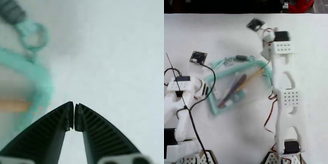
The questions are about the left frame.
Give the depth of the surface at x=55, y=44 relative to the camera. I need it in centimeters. Approximately 16.5 cm.
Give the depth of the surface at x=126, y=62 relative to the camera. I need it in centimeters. Approximately 18.4 cm.
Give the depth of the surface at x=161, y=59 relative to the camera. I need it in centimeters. Approximately 19.2 cm.
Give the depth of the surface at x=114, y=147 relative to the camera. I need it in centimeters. Approximately 8.7 cm.
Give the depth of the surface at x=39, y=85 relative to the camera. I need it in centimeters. Approximately 17.2 cm.
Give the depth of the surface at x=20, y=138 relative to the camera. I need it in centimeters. Approximately 9.1 cm.
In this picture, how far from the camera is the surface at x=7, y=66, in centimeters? Approximately 16.1 cm.
